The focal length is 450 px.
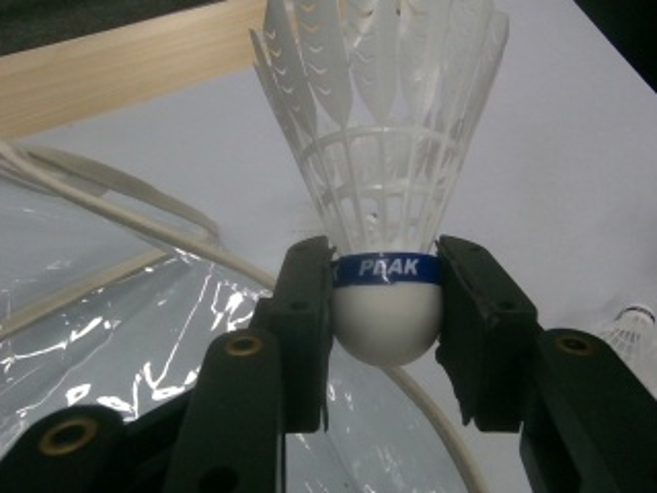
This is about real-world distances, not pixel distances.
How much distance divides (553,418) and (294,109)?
72 mm

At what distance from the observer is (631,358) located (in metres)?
0.386

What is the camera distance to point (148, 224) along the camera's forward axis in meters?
0.144

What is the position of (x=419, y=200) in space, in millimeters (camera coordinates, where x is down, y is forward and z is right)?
(-10, 92, 19)

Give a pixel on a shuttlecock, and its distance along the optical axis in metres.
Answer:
(382, 155), 0.089 metres

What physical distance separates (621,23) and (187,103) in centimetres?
59.9

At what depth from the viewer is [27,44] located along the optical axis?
1105mm

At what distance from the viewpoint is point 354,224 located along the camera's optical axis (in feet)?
0.306

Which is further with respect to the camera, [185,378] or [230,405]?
[185,378]

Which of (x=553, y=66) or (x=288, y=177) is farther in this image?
(x=553, y=66)

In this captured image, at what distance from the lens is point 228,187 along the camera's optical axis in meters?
0.367

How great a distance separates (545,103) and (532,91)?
0.063ft

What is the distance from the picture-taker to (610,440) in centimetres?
5.0

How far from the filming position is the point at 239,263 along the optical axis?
14.0 cm

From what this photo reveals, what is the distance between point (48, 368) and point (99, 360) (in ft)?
0.099

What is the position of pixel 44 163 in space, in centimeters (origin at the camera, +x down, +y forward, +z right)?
(-3.1, 16.8, -10.6)

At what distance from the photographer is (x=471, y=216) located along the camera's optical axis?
1.338 ft

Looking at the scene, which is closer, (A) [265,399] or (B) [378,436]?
(A) [265,399]
